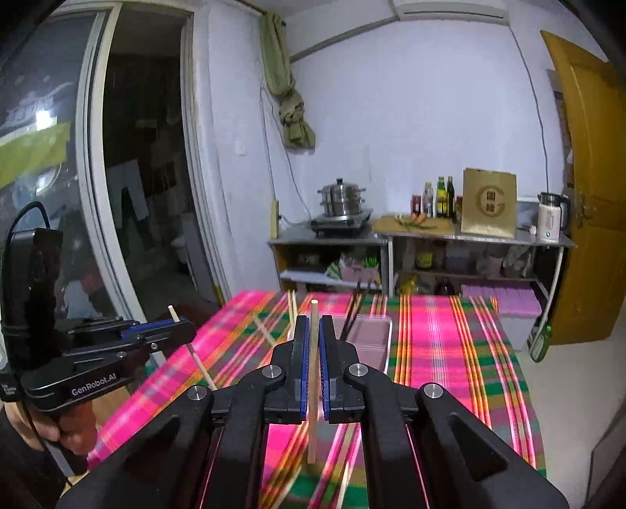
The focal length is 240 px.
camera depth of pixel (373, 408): 0.06m
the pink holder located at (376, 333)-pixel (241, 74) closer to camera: The pink holder located at (376, 333)
